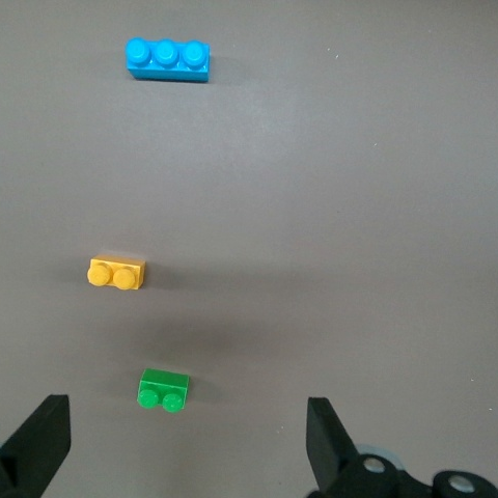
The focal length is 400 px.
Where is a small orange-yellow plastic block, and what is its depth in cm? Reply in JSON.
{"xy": [110, 270], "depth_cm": 49.4}
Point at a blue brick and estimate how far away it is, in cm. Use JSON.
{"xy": [165, 59], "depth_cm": 44.6}
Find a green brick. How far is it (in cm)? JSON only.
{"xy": [163, 388], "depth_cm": 52.7}
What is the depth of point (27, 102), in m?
0.502
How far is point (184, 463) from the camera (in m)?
0.587
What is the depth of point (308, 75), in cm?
49.9
